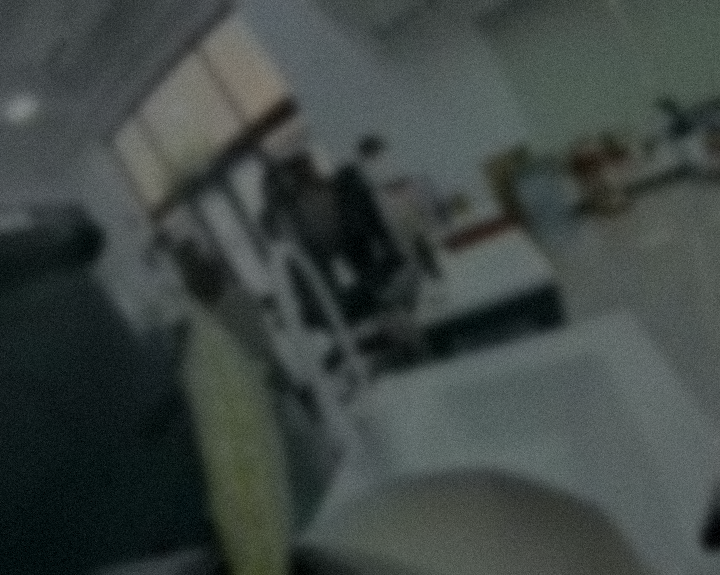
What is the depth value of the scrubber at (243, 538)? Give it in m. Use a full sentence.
Measured from the camera, the scrubber at (243, 538) is 0.09 m away.
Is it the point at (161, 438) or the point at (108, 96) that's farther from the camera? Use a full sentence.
Comparing how far the point at (161, 438) and the point at (108, 96) are from the camera, the farther is the point at (108, 96).
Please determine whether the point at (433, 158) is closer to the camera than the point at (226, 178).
yep
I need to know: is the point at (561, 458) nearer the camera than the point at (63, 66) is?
yep
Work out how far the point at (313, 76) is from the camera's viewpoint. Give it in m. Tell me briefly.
The depth of the point at (313, 76) is 4.59 m.
